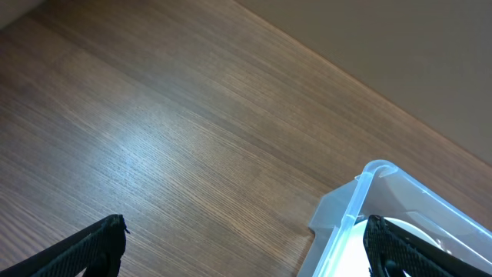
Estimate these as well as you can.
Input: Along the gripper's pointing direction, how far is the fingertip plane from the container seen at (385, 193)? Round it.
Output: 20 cm
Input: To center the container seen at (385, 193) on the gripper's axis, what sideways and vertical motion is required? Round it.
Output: 19 cm right, then 14 cm down
